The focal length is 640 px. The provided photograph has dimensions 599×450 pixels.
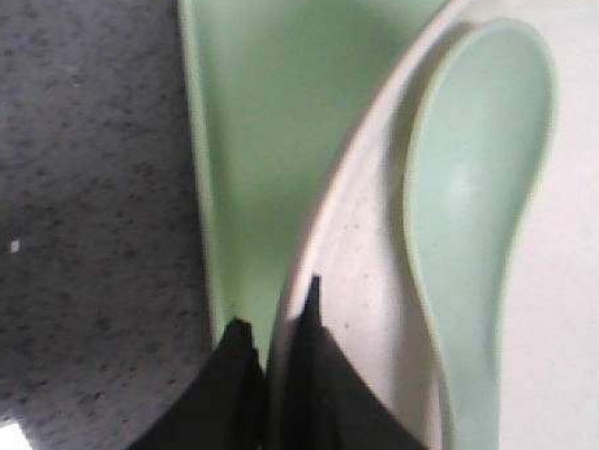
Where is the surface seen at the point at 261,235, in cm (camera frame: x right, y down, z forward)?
(-1.5, 0.4, 25.2)

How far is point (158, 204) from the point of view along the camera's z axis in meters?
0.23

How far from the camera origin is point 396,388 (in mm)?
157

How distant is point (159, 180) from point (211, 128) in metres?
0.03

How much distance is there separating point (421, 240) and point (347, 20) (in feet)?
0.54

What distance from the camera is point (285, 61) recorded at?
10.56 inches

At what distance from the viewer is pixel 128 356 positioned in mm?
221

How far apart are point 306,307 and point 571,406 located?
0.11 m

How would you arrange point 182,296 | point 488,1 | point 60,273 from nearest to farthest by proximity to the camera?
point 488,1
point 60,273
point 182,296

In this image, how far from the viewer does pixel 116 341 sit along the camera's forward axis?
0.22 meters

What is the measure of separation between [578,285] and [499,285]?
3.2cm

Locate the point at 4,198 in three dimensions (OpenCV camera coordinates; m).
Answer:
(-0.094, -0.008, 0.203)

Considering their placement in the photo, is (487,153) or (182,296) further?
(182,296)

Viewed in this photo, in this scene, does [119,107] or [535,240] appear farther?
[119,107]

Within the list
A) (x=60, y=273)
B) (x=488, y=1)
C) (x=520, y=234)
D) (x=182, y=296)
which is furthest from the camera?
(x=182, y=296)

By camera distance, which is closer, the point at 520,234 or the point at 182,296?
the point at 520,234

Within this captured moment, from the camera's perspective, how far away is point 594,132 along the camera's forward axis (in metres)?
0.18

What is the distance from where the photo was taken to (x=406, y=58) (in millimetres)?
131

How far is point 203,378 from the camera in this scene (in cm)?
9.5

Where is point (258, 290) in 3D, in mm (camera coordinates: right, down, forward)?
(-16, 25, 248)

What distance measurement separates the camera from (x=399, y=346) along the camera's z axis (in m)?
0.16

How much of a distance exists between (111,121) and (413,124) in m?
0.12

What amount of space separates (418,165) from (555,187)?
0.162ft
